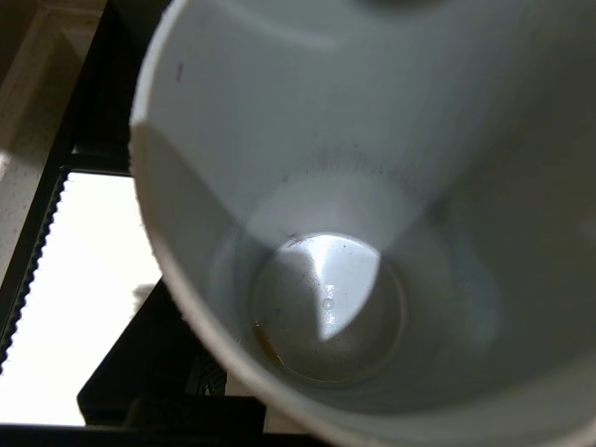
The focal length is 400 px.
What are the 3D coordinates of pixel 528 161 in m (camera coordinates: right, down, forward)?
(0.047, -0.013, 0.080)

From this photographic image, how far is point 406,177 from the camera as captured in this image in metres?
0.113

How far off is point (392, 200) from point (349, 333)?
49mm

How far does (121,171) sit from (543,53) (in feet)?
0.564

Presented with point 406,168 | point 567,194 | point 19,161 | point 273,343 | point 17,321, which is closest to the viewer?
point 567,194

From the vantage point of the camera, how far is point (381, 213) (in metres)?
0.130

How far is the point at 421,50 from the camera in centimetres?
8.2

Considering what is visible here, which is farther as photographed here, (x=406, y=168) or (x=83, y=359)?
(x=83, y=359)

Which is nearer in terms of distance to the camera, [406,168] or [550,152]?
[550,152]

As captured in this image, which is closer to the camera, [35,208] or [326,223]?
[326,223]

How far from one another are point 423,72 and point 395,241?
62mm

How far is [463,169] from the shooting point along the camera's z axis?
9.7 cm

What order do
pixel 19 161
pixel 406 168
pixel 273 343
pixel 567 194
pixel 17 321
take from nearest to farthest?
pixel 567 194 < pixel 406 168 < pixel 273 343 < pixel 17 321 < pixel 19 161

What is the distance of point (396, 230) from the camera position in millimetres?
131

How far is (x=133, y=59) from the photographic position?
208mm

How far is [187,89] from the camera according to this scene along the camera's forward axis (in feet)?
0.206

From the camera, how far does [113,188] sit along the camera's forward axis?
7.25 inches

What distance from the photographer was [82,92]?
0.659 feet

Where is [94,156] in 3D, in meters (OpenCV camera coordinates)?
(-0.094, -0.031, 0.190)

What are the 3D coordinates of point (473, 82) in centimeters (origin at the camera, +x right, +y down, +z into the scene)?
(3.6, -2.9, 8.2)

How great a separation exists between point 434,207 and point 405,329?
4.4cm

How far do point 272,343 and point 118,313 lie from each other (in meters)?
0.068

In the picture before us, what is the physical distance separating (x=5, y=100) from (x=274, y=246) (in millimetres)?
193
